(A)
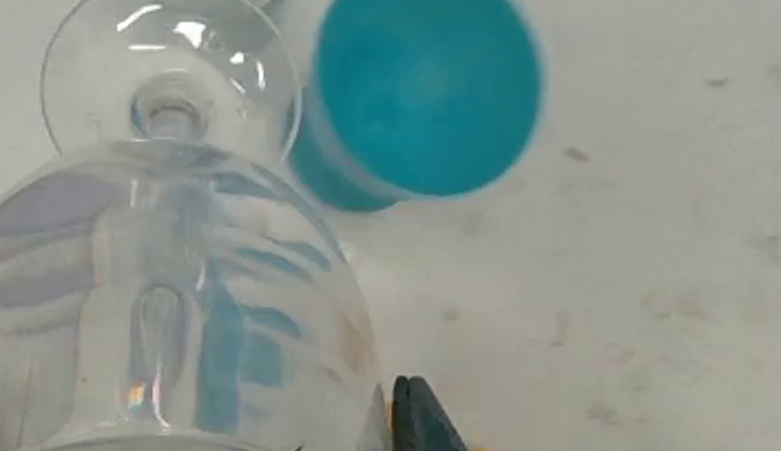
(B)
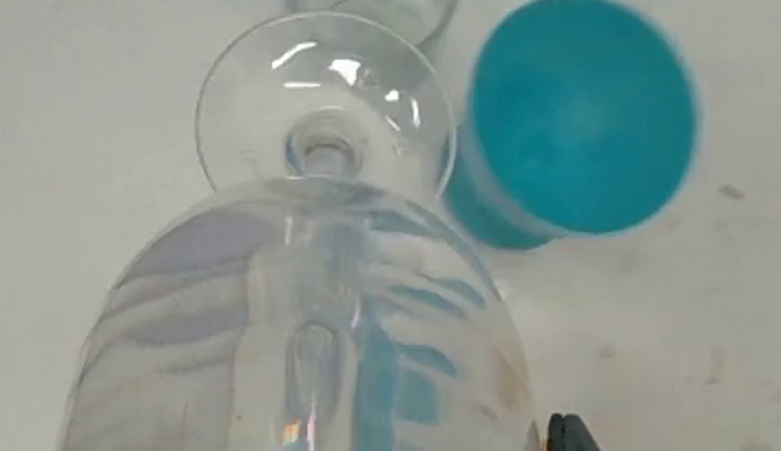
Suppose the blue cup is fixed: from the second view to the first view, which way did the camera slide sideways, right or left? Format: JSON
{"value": "right"}
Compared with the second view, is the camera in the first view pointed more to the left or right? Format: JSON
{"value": "right"}
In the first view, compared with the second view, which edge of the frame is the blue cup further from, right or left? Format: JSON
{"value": "right"}
